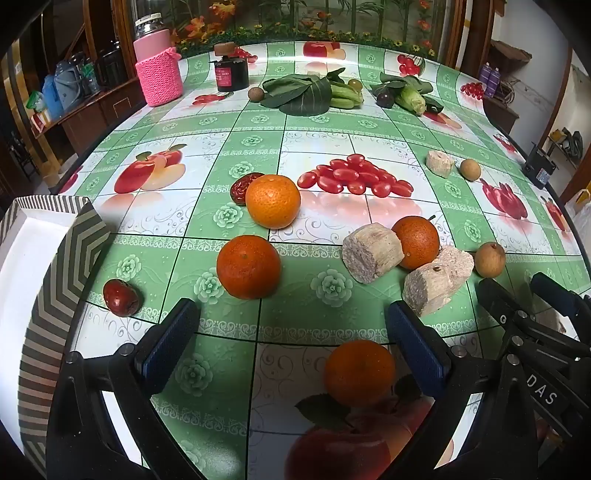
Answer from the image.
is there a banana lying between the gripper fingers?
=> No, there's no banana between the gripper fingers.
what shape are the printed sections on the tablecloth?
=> roughly square
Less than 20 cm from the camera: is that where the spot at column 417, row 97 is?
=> nope
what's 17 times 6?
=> 17 times 6 is 102.
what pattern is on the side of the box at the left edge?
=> It has a zigzag chevron pattern in dark and light stripes.
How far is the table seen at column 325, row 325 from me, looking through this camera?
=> 11.0 cm
